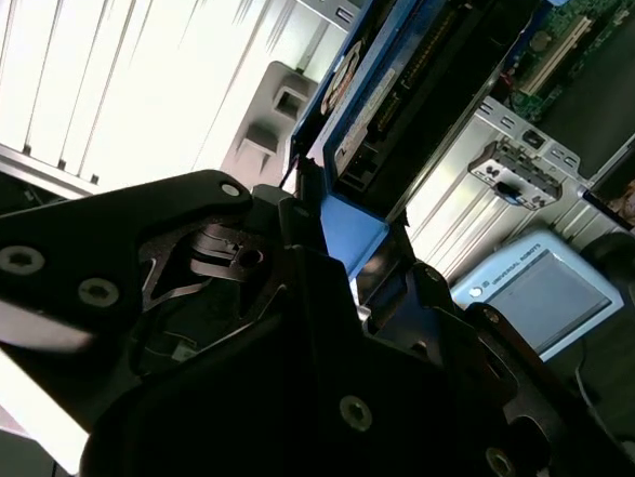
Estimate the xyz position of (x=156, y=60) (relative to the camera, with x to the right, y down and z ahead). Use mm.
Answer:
(-172, -191, 450)

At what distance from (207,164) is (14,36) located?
23.0 cm

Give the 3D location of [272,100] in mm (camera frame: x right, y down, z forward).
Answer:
(-50, -154, 472)

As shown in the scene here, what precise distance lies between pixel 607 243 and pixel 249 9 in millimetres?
558

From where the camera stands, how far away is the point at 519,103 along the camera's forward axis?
47.4cm

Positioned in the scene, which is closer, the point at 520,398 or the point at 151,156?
the point at 520,398

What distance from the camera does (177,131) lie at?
19.40 inches

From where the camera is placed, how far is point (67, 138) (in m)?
0.49

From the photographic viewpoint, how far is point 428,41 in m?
0.13

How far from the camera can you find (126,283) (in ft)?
0.23

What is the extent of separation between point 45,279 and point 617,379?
2.54 meters

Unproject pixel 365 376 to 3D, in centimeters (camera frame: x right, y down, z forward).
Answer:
(0.8, 2.4, 7.3)

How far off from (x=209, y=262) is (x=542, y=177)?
0.39m

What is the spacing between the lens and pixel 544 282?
59.4 cm

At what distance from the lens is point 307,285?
86 mm

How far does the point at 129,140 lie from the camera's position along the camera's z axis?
1.627 feet

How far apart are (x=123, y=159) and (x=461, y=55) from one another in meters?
0.47

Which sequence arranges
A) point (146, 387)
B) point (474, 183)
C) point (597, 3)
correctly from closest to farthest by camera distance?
point (146, 387)
point (597, 3)
point (474, 183)

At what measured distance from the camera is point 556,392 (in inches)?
4.07

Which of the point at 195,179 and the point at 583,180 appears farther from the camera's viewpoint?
the point at 583,180

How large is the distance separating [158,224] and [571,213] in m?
0.62

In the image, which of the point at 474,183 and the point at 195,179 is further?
the point at 474,183

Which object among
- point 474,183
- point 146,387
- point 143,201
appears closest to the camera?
point 146,387
